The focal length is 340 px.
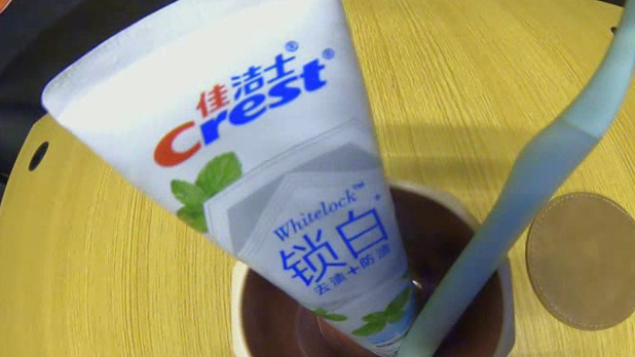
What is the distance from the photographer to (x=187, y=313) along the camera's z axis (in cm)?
22.8

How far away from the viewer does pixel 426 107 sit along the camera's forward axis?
10.28 inches

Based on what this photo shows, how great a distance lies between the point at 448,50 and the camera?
297mm

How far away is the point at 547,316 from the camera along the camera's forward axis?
0.156 meters

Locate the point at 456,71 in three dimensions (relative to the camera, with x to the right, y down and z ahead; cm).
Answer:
(12.2, -12.3, 27.8)

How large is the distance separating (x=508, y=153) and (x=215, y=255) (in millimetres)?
245

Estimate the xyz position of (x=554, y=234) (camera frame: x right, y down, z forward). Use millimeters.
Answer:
(163, 35, 183)

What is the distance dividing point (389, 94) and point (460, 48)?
109mm

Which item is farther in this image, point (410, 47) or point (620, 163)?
point (410, 47)

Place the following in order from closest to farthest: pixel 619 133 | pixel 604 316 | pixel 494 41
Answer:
1. pixel 604 316
2. pixel 619 133
3. pixel 494 41

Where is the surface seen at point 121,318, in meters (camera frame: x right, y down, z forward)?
(-0.192, 0.129, 0.244)

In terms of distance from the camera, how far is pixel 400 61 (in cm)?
30.2

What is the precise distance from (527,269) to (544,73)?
230 mm

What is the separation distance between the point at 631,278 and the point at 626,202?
71mm

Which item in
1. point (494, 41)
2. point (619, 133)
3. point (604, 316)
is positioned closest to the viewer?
point (604, 316)

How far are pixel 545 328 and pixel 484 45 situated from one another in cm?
31.2

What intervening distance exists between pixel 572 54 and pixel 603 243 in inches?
10.43

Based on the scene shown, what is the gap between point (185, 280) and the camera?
0.797 ft

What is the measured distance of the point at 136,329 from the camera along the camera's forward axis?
23.4 cm

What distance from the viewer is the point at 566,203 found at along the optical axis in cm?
19.1

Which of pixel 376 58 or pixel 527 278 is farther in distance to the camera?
pixel 376 58

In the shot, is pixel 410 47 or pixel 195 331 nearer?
pixel 195 331

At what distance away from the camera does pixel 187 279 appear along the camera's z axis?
24.3 cm
